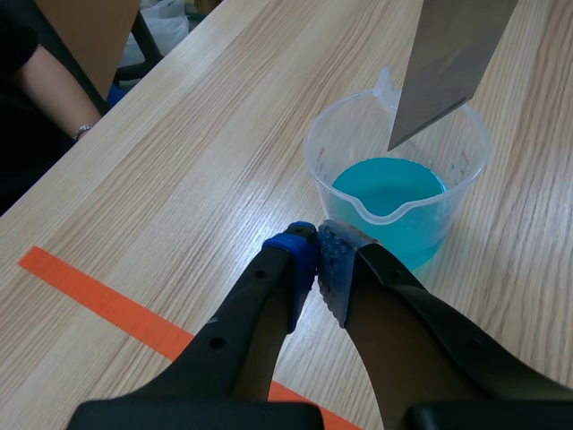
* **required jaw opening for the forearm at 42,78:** 7.7 cm
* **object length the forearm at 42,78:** 13.5 cm
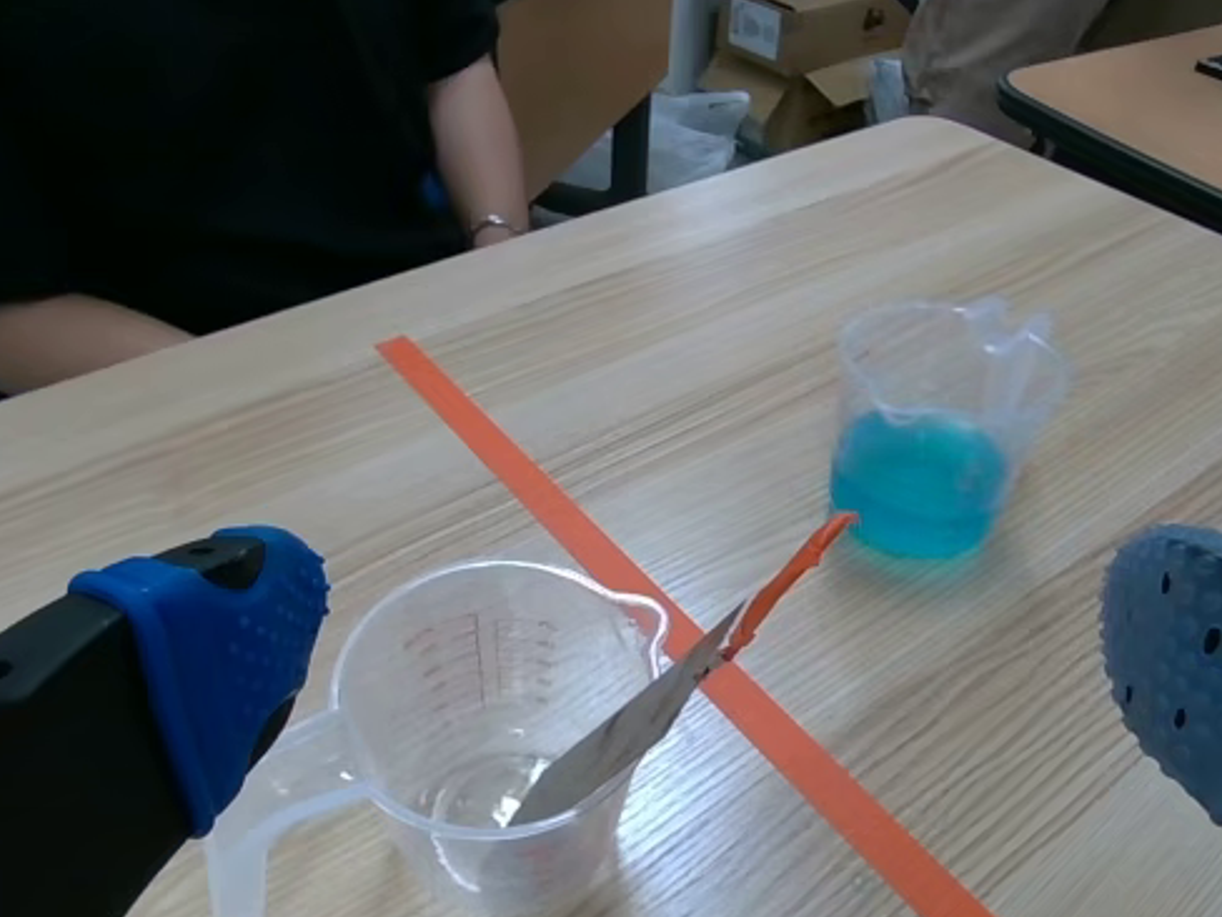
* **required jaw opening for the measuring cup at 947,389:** 8.0 cm
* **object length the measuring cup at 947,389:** 11.3 cm
